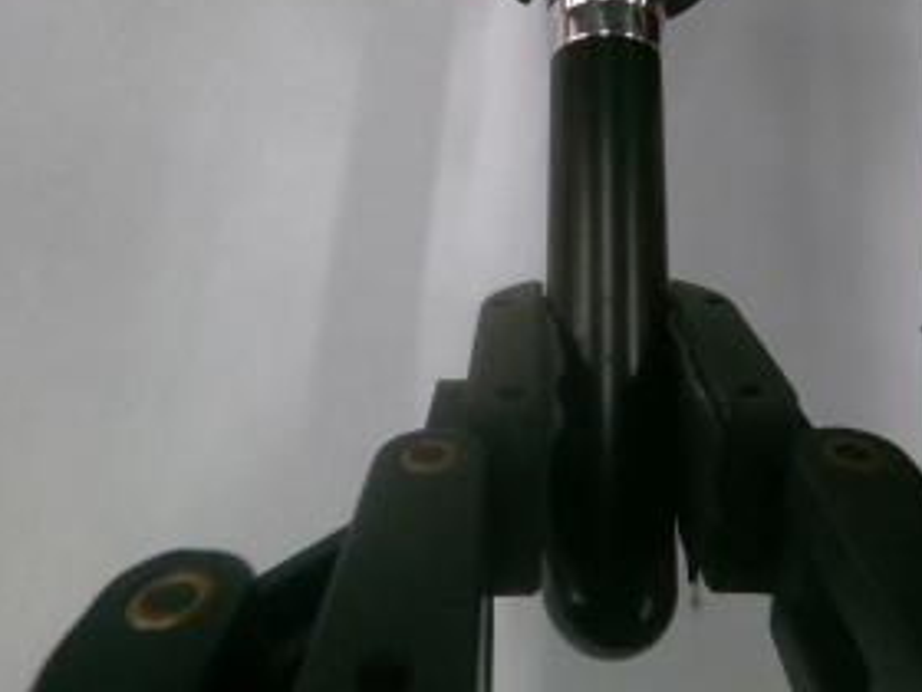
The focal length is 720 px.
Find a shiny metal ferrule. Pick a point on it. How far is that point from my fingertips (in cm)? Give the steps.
Where the fingertips would meet: at (595, 343), depth ≈ 11.4 cm
Shiny metal ferrule: at (604, 4), depth ≈ 9.0 cm
Forward = object depth − fingertip depth = 9.0 − 11.4 = -2.4 cm
Right of the fingertips ≈ -0.1 cm
Down from the fingertips ≈ -4.4 cm
Total distance = √(forward² + right² + down²) = √((-2.4)² + (-0.1)² + (-4.4)²) = 5.0 cm
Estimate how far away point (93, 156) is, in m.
0.15
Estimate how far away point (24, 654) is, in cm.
12.7
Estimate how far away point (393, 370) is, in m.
0.15
